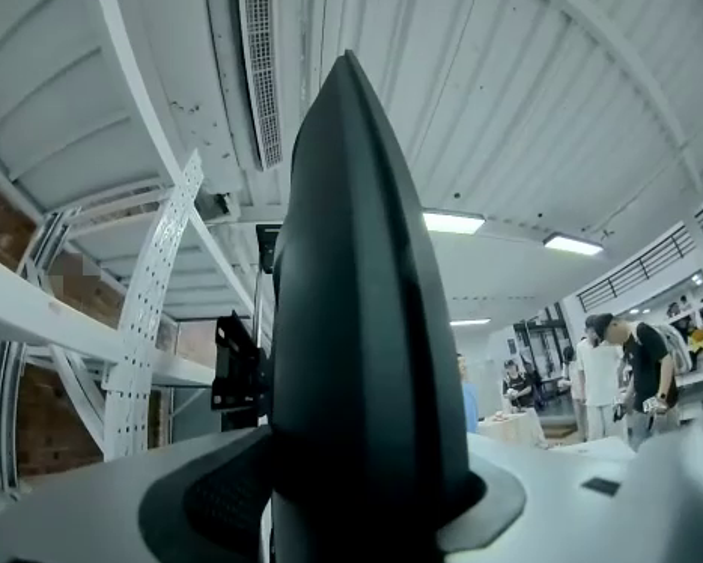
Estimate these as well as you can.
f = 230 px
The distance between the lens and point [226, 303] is 110.7 cm.
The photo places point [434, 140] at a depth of 146.5 cm.
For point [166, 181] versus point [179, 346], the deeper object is point [179, 346].
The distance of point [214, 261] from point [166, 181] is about 36.5 cm.
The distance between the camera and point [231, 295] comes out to 103.9 cm.
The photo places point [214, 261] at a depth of 74.5 cm.
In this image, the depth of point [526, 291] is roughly 395.1 cm.
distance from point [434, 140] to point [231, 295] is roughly 164.7 cm
